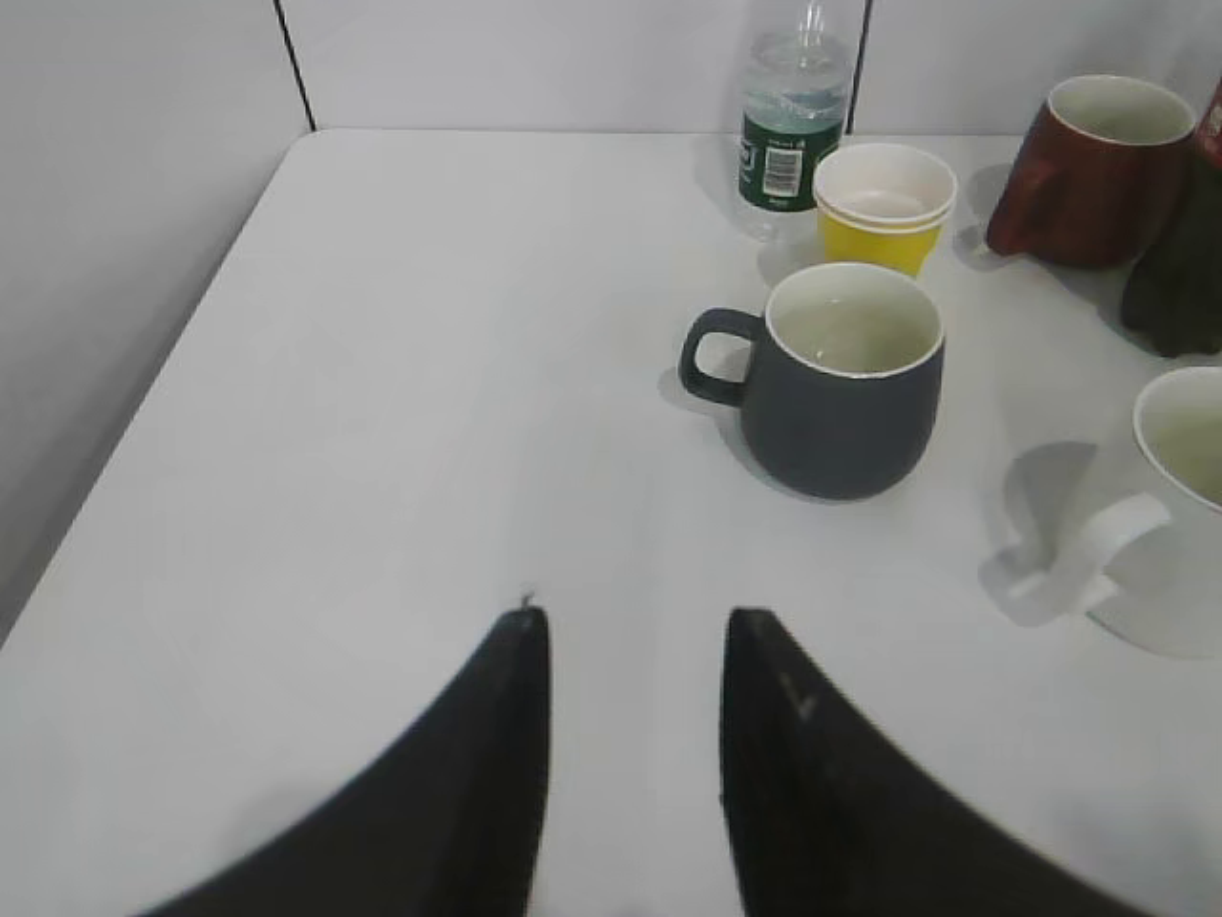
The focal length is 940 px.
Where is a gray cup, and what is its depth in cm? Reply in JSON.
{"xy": [841, 383], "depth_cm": 38.2}
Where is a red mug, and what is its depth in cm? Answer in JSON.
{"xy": [1098, 170], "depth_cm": 51.3}
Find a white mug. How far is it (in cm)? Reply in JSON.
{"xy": [1165, 505], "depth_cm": 34.9}
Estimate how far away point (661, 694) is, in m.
0.38
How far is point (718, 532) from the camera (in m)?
0.43
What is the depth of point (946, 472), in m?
0.45
